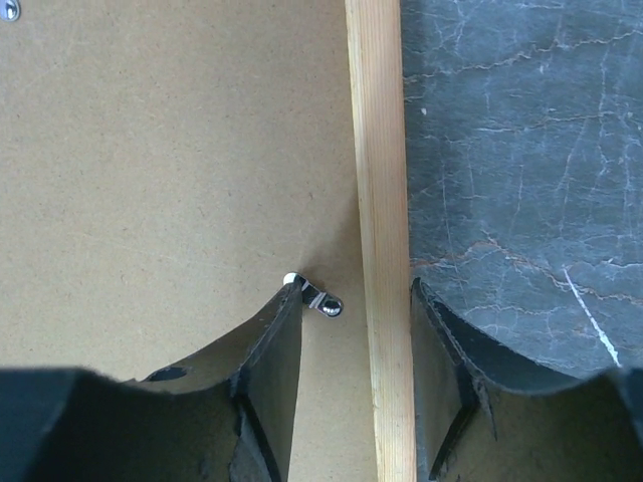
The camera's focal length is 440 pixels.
Gripper pointing at the small metal clip located at (322,300) with under 3 centimetres of offset from its axis? (yes/no)
yes
